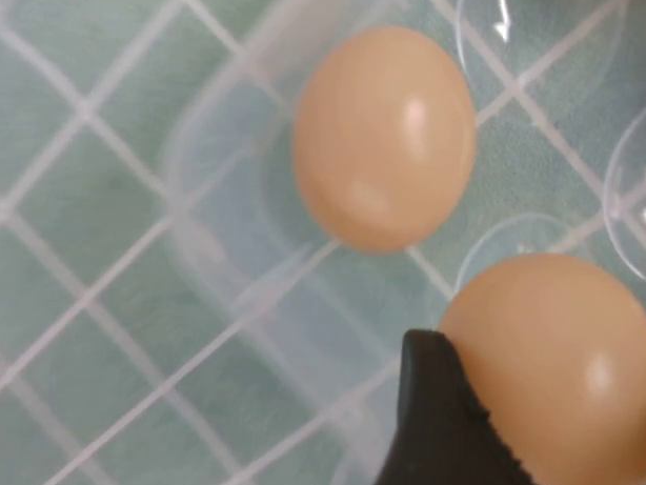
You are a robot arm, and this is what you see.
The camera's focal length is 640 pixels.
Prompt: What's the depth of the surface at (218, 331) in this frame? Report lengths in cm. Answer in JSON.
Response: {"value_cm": 23}

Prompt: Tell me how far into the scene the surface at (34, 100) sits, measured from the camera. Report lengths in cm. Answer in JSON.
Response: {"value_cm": 23}

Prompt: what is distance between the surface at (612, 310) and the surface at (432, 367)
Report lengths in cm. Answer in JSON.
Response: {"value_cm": 4}

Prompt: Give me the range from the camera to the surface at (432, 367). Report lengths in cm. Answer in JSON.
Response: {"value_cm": 10}

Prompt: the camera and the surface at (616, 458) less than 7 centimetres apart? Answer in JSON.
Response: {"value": false}

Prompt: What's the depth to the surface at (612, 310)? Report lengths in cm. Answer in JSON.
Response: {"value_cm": 12}

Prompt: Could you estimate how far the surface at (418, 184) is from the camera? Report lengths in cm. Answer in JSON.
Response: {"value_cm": 15}

